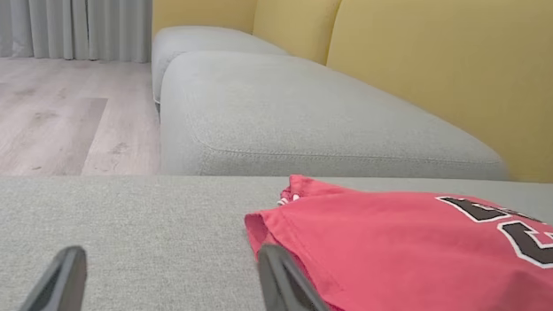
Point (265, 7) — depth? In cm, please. 261.5
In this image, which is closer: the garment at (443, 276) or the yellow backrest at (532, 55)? garment
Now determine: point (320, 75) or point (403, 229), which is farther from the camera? point (320, 75)
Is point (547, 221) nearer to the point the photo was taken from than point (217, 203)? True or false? false
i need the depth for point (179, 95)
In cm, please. 106.3
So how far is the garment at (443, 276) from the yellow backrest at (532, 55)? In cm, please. 75.1
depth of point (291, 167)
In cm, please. 69.4
